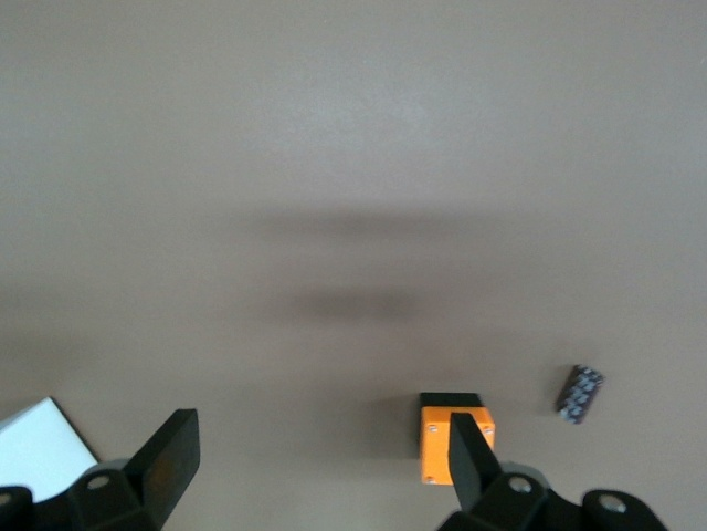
In camera coordinates, the box located at (435, 448) has a depth of 46.3 centimeters.
Measured point to point, point (149, 84) and point (210, 409) are 37.8 centimeters apart.
For point (149, 84) versus point (210, 409), the deeper object is point (210, 409).
